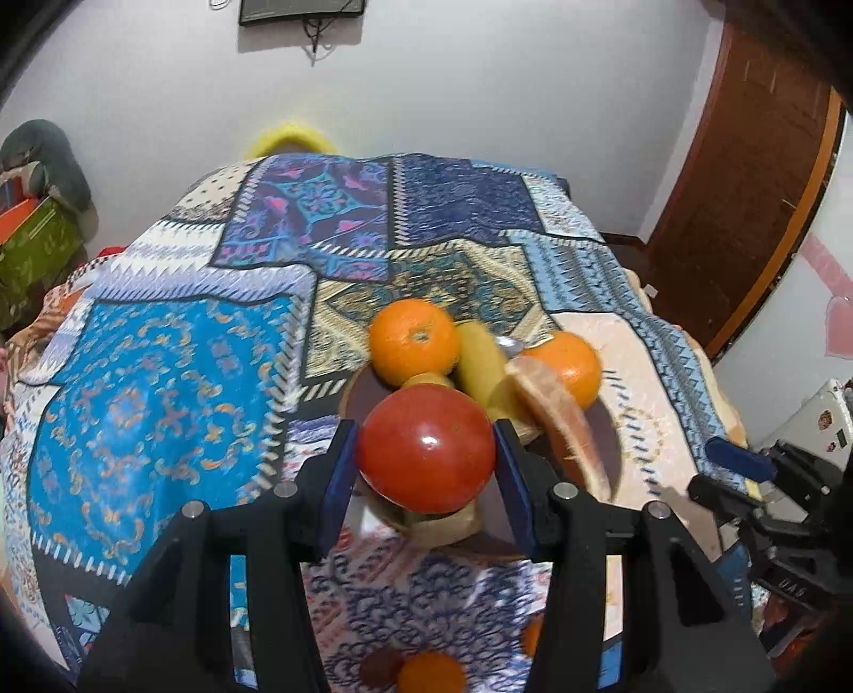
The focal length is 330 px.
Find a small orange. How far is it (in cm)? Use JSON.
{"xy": [413, 338], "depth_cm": 21.1}
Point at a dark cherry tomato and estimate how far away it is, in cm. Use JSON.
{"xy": [427, 441], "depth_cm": 9.7}
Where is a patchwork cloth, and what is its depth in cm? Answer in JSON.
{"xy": [200, 369], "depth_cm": 20.1}
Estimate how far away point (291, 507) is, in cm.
6.7
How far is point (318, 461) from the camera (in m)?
0.090
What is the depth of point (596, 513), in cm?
6.3
